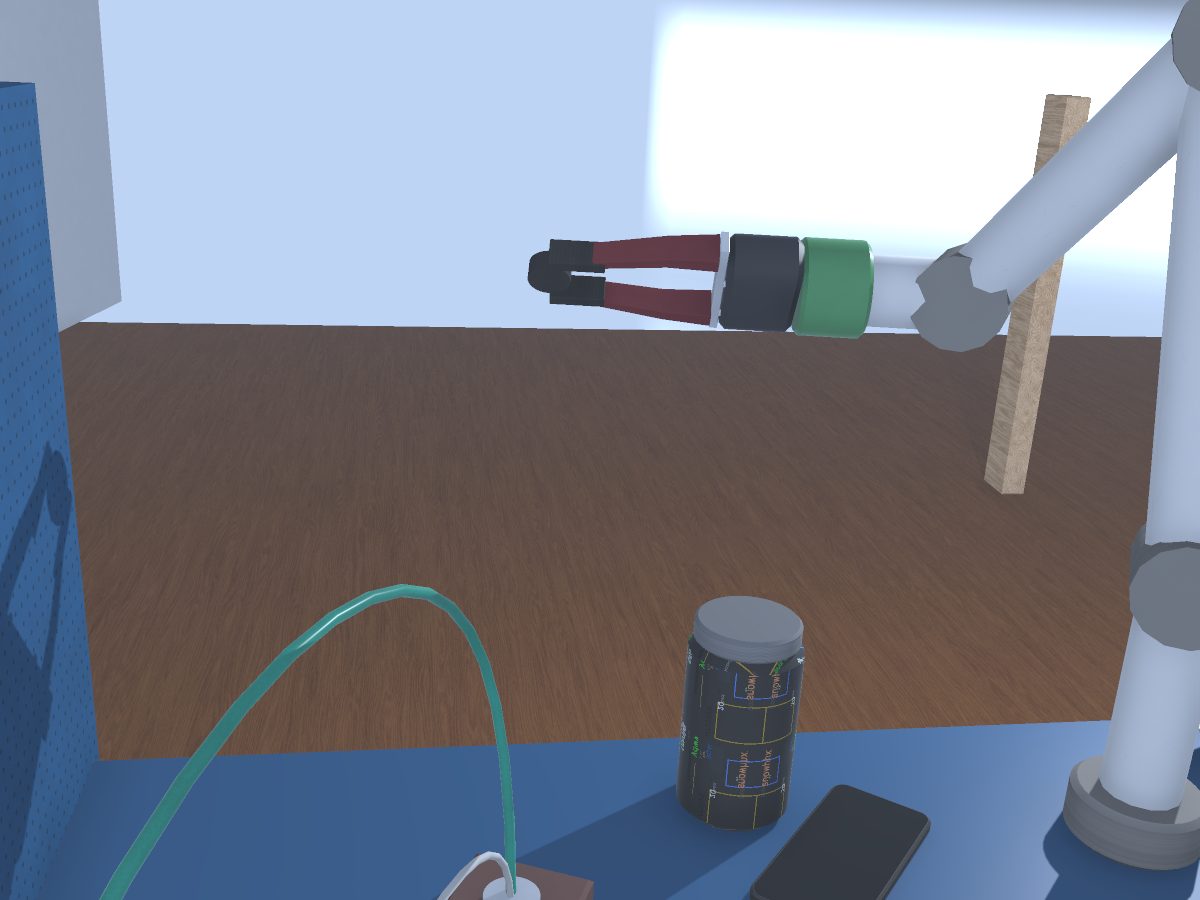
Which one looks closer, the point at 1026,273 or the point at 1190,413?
the point at 1190,413

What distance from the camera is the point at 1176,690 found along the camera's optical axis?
2.443ft

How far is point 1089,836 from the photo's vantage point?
78.3cm

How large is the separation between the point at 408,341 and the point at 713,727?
4259mm

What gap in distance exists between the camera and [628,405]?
13.775 ft

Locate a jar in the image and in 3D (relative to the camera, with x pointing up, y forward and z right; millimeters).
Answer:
(740, 712), at (-162, 753, 87)

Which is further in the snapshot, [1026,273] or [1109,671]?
[1109,671]

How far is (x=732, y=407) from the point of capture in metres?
4.239

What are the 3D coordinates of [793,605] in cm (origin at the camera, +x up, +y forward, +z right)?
(-35.2, 276.6, 43.9)

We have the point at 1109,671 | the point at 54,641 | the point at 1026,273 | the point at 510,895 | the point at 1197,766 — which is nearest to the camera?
the point at 510,895

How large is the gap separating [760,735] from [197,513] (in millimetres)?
2598

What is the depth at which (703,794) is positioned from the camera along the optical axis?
78.0 centimetres

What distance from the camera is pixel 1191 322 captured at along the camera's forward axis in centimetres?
68.7

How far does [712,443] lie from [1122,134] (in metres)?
3.152

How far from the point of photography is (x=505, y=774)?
1.714 ft

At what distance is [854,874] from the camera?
0.739 metres

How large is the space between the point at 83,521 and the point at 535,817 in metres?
2.547

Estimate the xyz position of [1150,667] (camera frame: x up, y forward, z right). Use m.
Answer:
(-0.134, 0.750, 0.338)
